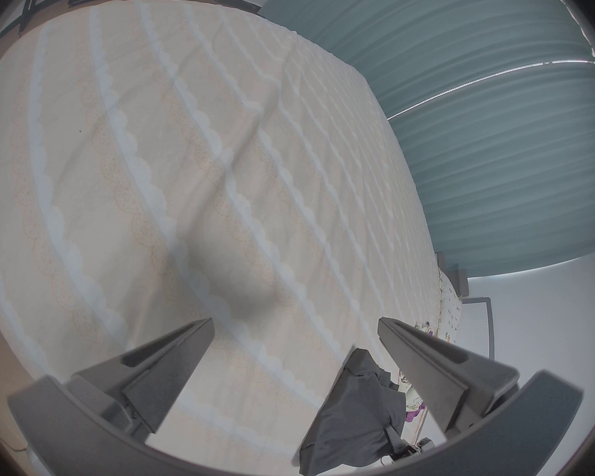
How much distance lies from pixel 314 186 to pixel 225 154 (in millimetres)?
130

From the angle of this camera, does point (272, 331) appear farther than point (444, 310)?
No

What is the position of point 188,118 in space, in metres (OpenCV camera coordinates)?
(-0.103, -0.114, 0.134)

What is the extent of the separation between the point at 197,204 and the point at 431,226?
5.934 ft

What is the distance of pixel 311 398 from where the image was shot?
18.3 centimetres

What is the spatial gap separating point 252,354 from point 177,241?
0.393 ft

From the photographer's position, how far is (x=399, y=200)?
1.909ft

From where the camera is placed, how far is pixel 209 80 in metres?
0.152

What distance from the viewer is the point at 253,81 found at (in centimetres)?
19.6

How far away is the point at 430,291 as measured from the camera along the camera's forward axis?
2.685ft

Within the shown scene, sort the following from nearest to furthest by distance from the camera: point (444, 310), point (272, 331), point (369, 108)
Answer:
point (272, 331) → point (369, 108) → point (444, 310)

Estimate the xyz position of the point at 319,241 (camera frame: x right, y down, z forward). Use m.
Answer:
(0.029, 0.005, 0.236)

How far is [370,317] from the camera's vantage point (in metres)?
0.308

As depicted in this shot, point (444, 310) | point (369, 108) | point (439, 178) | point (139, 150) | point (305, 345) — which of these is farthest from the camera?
point (439, 178)

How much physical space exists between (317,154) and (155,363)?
0.295 m

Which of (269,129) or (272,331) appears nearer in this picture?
(272,331)

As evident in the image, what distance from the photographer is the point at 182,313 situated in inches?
4.50

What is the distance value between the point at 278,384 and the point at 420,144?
1.585m

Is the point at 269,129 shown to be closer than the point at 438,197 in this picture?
Yes

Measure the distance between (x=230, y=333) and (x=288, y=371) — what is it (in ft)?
0.280

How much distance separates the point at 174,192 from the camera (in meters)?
0.122

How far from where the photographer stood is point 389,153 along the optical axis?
633 millimetres

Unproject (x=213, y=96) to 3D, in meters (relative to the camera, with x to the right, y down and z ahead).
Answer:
(-0.093, -0.158, 0.154)
